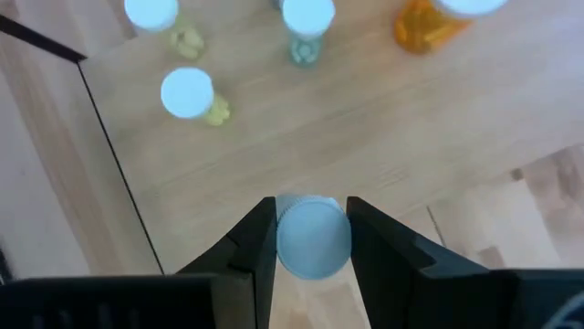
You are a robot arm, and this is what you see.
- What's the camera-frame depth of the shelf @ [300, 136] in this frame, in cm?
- ~21.3 cm
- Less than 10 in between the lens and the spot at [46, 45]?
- yes
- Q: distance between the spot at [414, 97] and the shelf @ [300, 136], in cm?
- ~8.6 cm
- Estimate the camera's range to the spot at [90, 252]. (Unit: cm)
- ~26.1 cm
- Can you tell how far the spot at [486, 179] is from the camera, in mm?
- ~210 mm
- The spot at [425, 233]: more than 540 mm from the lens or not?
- no
